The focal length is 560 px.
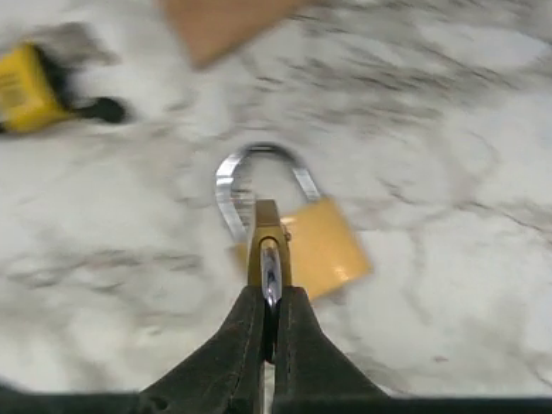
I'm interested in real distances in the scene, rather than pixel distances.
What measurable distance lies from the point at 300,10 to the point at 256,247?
0.764ft

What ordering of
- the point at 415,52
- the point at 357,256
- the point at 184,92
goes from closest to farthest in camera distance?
1. the point at 357,256
2. the point at 415,52
3. the point at 184,92

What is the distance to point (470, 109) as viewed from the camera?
1.063ft

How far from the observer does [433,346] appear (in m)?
0.315

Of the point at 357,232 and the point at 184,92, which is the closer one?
the point at 357,232

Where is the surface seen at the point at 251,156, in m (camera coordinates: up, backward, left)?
(0.031, -0.344, 0.015)

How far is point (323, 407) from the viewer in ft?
0.112

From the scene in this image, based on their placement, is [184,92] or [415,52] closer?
[415,52]

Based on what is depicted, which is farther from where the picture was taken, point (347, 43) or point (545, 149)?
point (347, 43)

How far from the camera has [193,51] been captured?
34.3cm

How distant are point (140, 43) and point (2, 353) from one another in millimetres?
220

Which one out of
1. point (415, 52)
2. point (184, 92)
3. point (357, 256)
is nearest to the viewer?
point (357, 256)

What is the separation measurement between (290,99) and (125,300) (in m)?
0.162

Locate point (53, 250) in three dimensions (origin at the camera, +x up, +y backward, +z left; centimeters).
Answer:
(-2.8, -36.1, 14.3)

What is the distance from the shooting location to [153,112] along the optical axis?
358mm

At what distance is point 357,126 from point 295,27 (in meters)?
0.074

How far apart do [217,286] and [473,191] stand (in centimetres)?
16.3

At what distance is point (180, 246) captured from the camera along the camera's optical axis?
1.138 ft

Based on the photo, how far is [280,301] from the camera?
0.431 feet

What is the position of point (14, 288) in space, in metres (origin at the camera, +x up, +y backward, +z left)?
(-0.053, -0.364, 0.169)

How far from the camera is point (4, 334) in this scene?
362 mm

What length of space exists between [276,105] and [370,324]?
14.4 cm

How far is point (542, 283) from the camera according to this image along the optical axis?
12.12 inches
